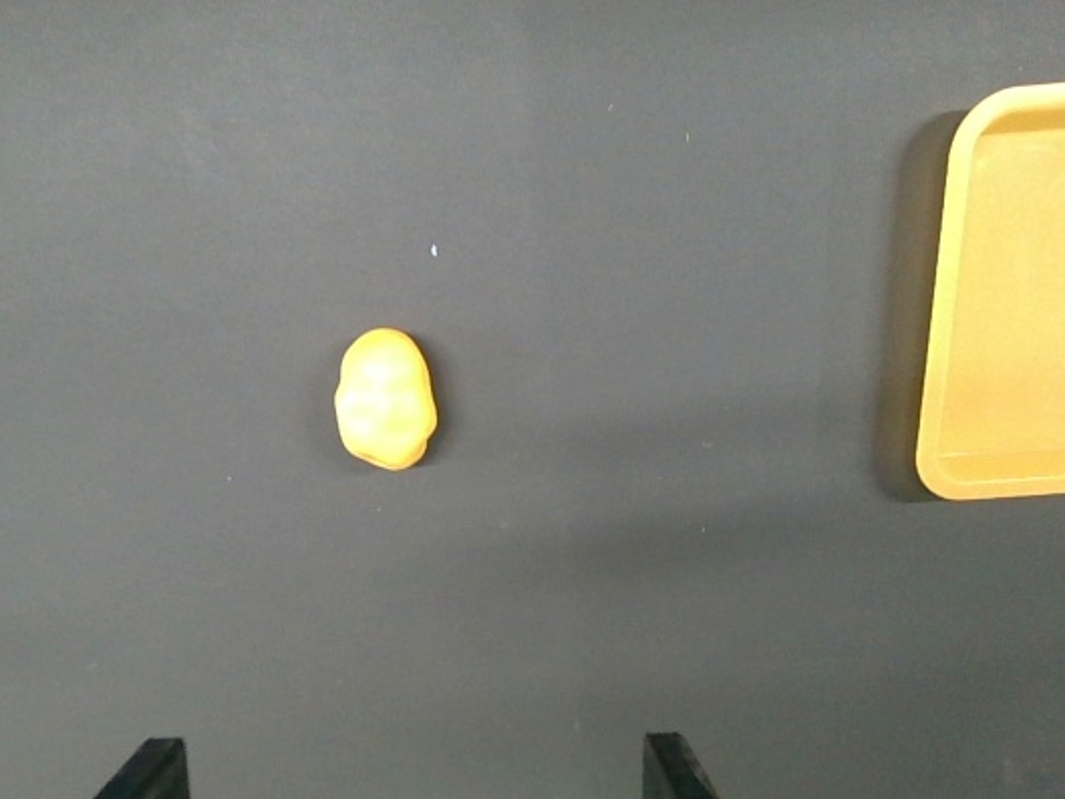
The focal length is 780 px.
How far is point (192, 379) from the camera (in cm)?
54.7
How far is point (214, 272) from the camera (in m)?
0.525
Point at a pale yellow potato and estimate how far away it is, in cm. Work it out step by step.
Position in the image: (387, 417)
Endpoints: (370, 332), (397, 470)
Size in pixels = √((397 - 370)² + (470 - 332)²) = 141 px
Real size ≈ 9.2 cm
Depth = focal length × real size / size in pixels = 780 × 9.2 / 141 = 50.9 cm
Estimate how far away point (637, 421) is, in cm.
55.8
